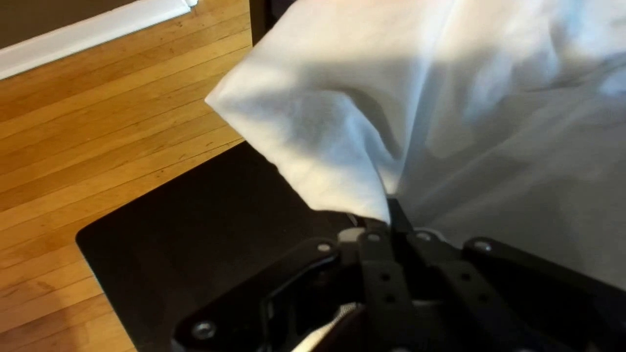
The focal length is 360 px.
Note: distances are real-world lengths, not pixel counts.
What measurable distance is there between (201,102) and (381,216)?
1241 millimetres

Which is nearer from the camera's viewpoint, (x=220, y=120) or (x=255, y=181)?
(x=255, y=181)

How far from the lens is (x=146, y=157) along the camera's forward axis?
1.25 m

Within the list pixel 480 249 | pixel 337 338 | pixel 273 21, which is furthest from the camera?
pixel 273 21

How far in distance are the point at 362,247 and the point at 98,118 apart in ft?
4.68

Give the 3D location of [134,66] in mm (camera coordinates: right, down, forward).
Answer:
(-661, -411, 1317)

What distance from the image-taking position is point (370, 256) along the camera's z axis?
0.12m

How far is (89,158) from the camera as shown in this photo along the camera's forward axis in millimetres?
1255

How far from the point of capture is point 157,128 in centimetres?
126.4

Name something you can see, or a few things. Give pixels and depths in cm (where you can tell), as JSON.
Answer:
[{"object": "towel", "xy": [332, 161]}, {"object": "dark flat panel", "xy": [195, 235], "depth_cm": 71.5}]

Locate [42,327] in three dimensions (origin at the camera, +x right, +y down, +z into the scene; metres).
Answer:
(-0.869, 0.476, 1.145)

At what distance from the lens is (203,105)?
4.172 feet

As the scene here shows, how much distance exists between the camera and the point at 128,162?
1.24 m

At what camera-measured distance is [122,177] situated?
1234 millimetres

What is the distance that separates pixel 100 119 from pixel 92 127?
0.04m

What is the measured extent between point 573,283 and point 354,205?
3.14 inches

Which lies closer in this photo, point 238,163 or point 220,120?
point 238,163

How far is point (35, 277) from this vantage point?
3.867 ft
